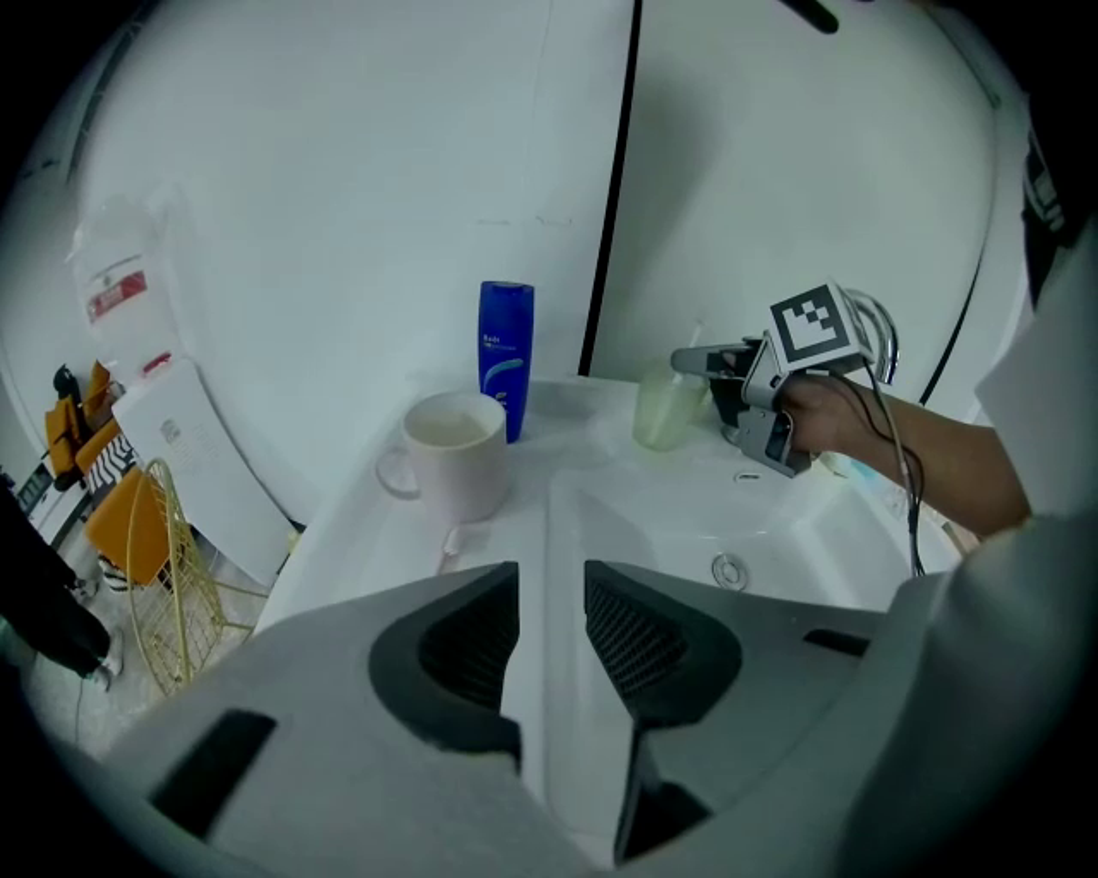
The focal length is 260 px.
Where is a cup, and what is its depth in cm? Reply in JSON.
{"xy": [455, 434], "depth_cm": 23.8}
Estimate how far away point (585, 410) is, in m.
0.37
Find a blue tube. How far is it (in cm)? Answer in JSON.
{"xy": [505, 348], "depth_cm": 24.3}
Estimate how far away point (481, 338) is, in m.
0.24
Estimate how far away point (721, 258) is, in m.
0.36
